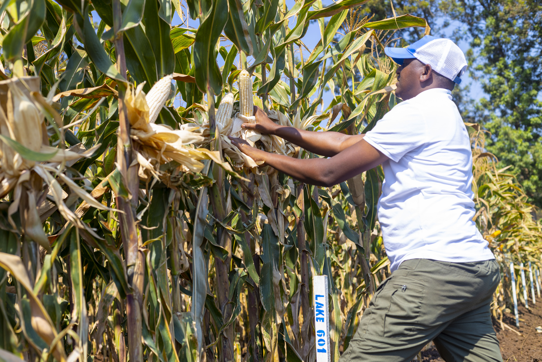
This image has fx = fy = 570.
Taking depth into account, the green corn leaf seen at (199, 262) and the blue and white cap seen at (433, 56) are 1.05 m apart.
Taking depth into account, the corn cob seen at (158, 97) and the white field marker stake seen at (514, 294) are 4.08 m apart.
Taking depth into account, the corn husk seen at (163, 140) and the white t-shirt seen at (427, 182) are 0.82 m apart.
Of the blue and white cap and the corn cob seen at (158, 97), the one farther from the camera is the blue and white cap.
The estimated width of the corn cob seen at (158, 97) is 0.06 m.
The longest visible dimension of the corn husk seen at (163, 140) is 0.35 m.
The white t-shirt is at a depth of 1.79 m.
